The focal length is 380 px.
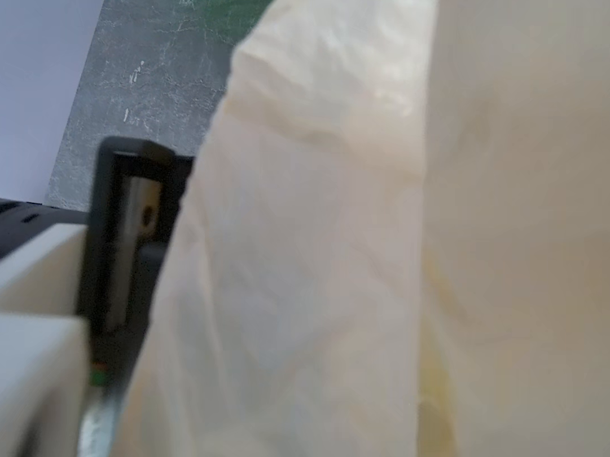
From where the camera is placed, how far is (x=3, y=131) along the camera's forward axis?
59.7cm

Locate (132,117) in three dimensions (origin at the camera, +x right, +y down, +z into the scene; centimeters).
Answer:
(-23.2, -14.1, 50.8)

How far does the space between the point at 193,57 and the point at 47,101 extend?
0.339m

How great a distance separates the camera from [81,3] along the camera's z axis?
58.7cm

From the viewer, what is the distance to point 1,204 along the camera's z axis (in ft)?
0.434

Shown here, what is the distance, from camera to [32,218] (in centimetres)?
12.7

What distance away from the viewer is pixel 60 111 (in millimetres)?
636

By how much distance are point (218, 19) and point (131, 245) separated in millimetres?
391

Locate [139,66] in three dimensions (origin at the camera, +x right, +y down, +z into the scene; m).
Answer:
(-0.225, -0.206, 0.510)

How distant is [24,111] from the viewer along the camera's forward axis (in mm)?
603

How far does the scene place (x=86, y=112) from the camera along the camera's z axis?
1.931 ft

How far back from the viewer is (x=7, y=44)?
0.550 m

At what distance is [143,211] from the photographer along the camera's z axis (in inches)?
4.23

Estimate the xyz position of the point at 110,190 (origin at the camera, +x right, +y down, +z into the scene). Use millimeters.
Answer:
(-52, -10, 101)
